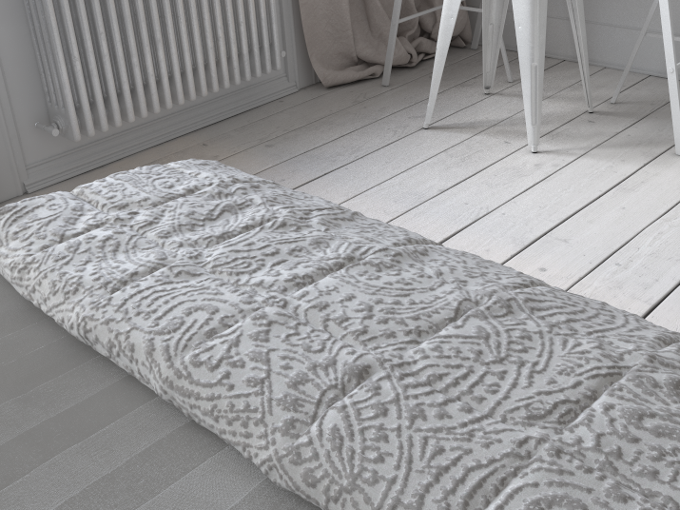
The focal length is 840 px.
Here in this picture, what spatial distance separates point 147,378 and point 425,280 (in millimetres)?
272

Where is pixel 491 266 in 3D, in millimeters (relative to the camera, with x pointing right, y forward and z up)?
(156, 877, -12)

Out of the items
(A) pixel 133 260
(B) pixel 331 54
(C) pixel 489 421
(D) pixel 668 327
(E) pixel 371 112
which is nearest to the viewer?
(C) pixel 489 421

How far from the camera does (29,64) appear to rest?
2.40 metres

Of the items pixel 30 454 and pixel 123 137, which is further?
pixel 123 137

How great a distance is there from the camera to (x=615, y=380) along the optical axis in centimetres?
66

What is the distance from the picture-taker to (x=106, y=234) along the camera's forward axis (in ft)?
3.05

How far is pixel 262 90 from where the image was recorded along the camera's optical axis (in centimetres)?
307

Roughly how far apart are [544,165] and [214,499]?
78.5 inches

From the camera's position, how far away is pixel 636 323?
770 mm

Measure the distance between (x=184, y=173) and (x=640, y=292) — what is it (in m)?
1.15

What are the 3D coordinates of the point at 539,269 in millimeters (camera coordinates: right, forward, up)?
(459, 1957, -33)

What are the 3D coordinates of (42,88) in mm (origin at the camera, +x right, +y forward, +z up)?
(-884, 2458, 492)

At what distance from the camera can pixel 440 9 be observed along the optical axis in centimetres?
330

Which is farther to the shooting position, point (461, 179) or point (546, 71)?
point (546, 71)

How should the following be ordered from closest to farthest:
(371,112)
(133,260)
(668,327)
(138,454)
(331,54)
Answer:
(138,454), (133,260), (668,327), (371,112), (331,54)

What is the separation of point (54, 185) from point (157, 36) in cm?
55

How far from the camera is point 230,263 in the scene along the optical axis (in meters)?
0.85

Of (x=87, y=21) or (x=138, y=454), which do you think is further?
(x=87, y=21)

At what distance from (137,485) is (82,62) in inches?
79.3

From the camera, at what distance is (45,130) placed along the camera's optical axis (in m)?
2.45

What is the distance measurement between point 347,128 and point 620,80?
920 mm

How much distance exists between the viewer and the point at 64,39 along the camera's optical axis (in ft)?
7.74
